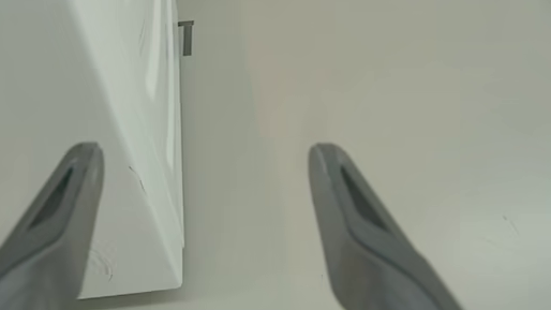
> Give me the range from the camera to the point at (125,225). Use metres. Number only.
0.347
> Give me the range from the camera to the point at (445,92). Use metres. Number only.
0.610
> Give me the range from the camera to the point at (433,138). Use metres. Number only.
0.565
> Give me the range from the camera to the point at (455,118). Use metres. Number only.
0.583
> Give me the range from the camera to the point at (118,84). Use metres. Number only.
0.270
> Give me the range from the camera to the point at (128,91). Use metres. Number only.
0.296
